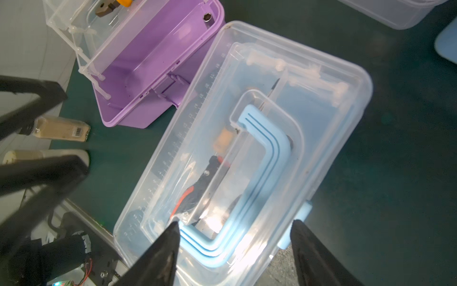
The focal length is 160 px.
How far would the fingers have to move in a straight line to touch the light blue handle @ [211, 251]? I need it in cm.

6.5 centimeters

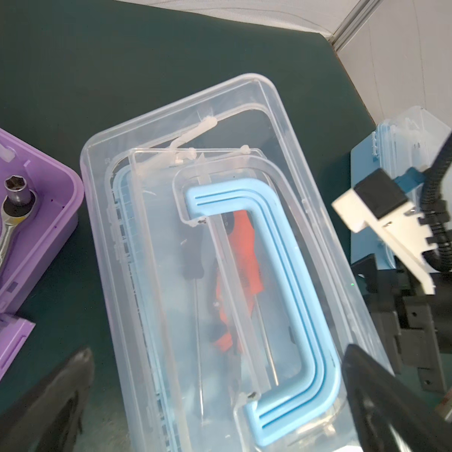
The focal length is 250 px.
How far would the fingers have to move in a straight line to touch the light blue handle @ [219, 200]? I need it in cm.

8.8 centimeters

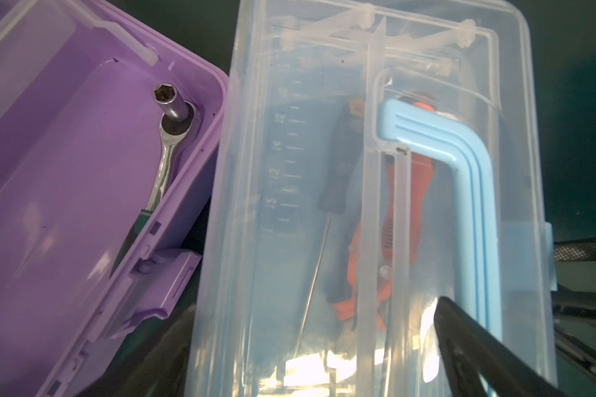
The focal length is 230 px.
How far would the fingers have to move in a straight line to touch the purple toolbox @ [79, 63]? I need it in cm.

27.3 centimeters

